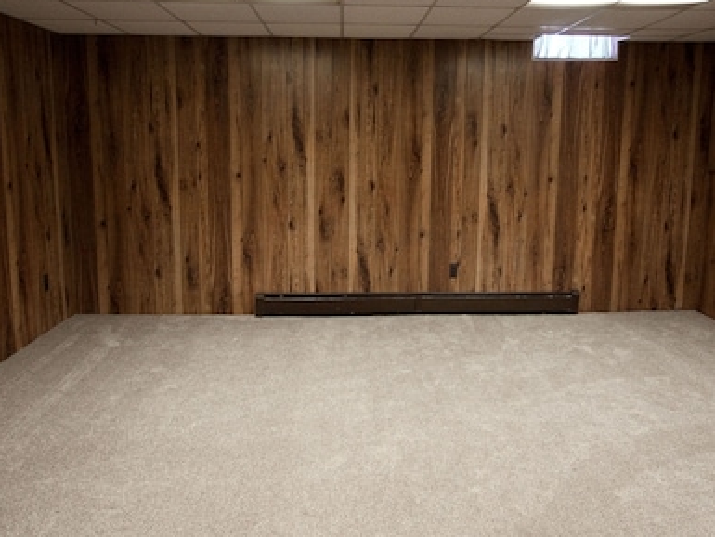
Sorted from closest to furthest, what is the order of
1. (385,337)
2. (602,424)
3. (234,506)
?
(234,506) → (602,424) → (385,337)

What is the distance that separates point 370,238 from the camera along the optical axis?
5969 millimetres

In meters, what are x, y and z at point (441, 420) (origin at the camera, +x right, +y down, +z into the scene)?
(0.44, 0.79, 3.65)

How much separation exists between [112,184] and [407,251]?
2.45 metres

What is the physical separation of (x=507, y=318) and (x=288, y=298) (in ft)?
5.96

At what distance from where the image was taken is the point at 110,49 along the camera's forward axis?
18.8 ft

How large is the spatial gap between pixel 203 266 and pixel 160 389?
75.8 inches

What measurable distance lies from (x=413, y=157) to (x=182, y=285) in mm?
2184

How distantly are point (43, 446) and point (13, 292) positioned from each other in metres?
1.88

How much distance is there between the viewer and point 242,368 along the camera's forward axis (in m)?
4.56

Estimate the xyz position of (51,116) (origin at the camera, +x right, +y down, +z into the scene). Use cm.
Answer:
(-231, -115, 555)

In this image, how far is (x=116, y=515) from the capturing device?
2.75 meters

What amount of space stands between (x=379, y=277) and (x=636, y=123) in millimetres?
2510

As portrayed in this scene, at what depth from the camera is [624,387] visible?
414cm

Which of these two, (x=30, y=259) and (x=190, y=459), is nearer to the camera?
(x=190, y=459)

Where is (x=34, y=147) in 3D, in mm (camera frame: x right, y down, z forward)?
(-2319, -863, 5274)

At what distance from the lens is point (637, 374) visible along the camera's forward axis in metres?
4.38

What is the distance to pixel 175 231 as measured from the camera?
591 centimetres

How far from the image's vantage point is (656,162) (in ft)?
19.5

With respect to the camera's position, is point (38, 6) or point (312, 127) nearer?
point (38, 6)

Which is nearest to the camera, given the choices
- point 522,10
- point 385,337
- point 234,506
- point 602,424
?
point 234,506

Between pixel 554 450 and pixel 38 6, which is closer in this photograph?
pixel 554 450

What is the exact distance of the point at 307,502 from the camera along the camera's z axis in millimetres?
2839
